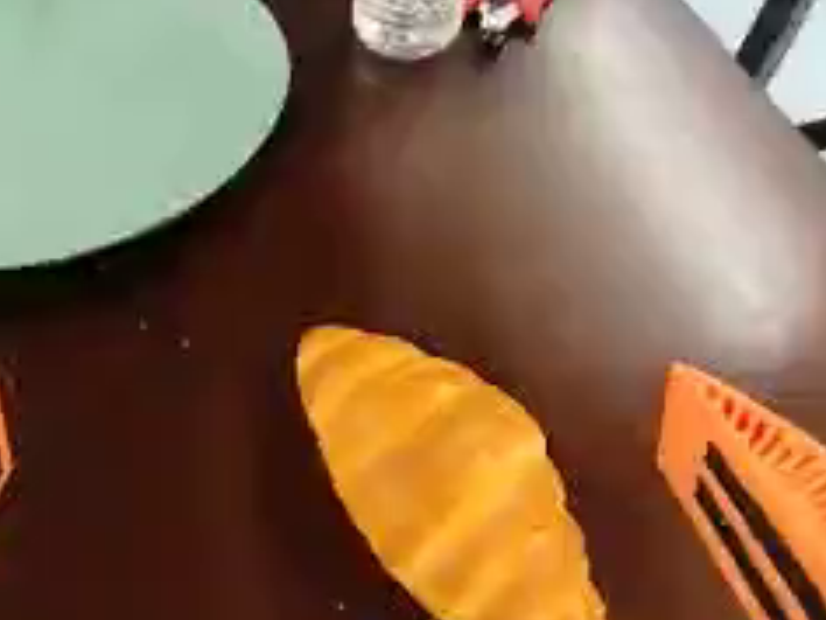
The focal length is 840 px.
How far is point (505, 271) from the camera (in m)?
0.361
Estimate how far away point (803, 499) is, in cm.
13.5
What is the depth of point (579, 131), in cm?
42.6
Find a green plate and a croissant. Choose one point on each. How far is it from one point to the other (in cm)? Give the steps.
Green plate: pixel (33, 103), depth ≈ 42.8 cm
Croissant: pixel (446, 478), depth ≈ 25.0 cm
Offset in the image plane ≈ 23.3 cm
Depth offset = 42.8 − 25.0 = 17.8 cm
Straight-line distance = √(offset in the image plane² + depth offset²) = √(23.3² + 17.8²) = 29.3 cm
